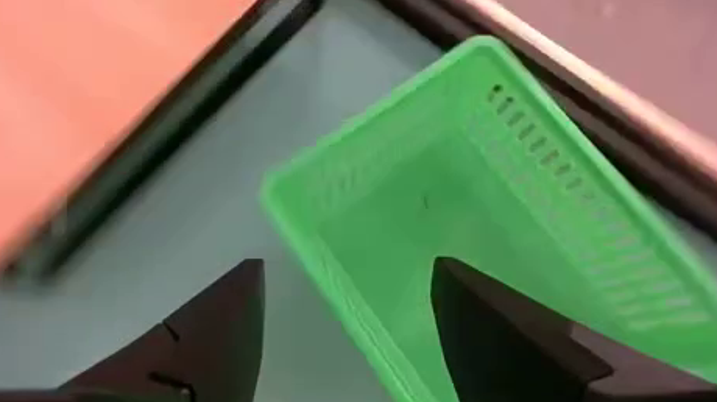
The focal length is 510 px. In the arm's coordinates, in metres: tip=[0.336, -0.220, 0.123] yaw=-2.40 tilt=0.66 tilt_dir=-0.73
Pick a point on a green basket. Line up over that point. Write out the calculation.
Green basket: at (460, 173)
Where the gripper would land: (363, 319)
Gap right in the image ≈ 0.047 m
Gap up in the image ≈ 0.071 m
Image right, in the arm's axes = (cos(yaw), sin(yaw)) = (cos(-2.40), sin(-2.40)) = (-0.737, -0.675)
Image up, in the arm's axes = (-sin(yaw), cos(yaw)) = (0.675, -0.737)
Move = gap right * image right + gap up * image up = 0.047 * (-0.737, -0.675) + 0.071 * (0.675, -0.737) = (0.013, -0.084) m
Goal = tip + move = (0.336, -0.220) + (0.013, -0.084) = (0.349, -0.304) m
Length of the move = sqrt(0.013^2 + (-0.084)^2) = 0.085 m
Lined up before moving (within 0.02 m)? 0.085 >= 0.02, so no
